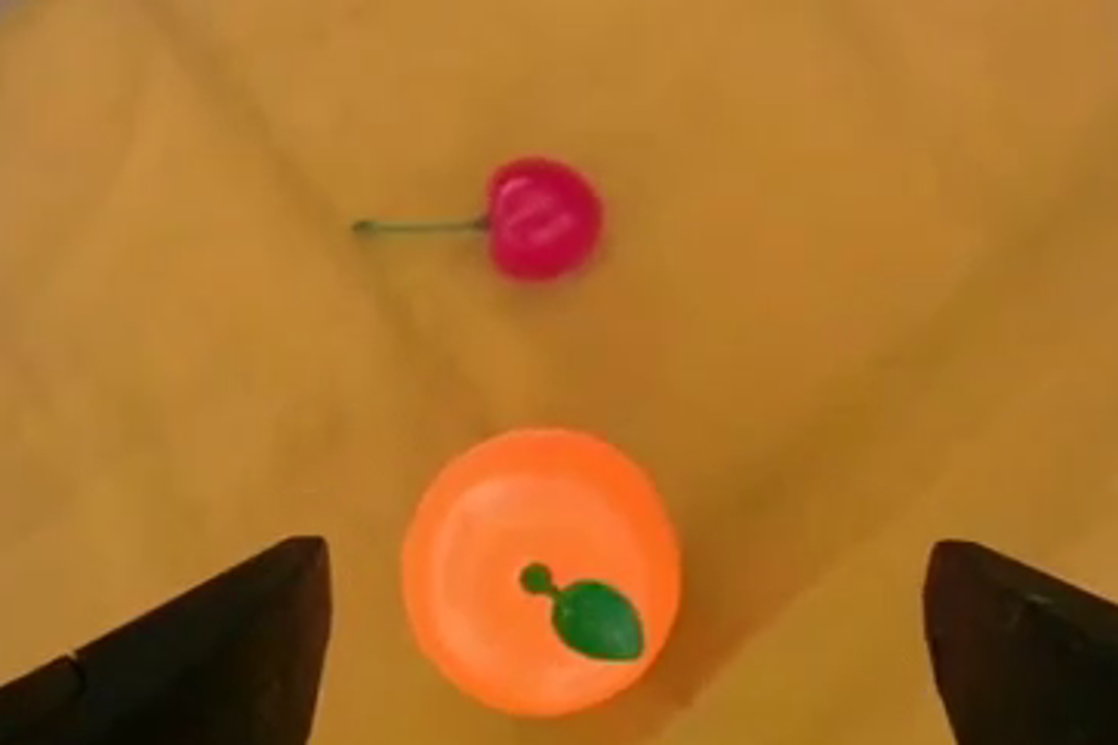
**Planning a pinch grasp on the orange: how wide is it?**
The orange is roughly 50mm across.

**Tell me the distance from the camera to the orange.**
The camera's distance to the orange comes out to 175mm.

